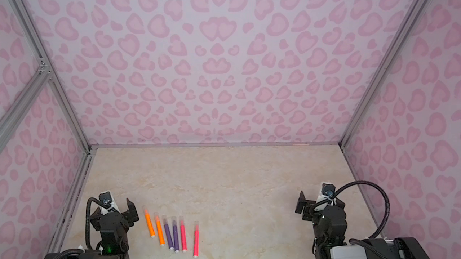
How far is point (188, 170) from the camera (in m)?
1.15
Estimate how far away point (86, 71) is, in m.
0.99
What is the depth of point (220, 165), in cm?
116.3
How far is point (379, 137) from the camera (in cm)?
103.8
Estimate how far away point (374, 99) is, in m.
1.05
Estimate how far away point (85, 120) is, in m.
1.16
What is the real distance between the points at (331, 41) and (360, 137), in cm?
45.8
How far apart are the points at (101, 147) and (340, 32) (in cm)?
105.1
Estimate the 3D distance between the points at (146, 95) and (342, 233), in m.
0.83
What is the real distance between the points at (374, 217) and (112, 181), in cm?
105.1
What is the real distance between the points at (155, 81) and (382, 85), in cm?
84.5
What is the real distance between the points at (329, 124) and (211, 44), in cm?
63.1
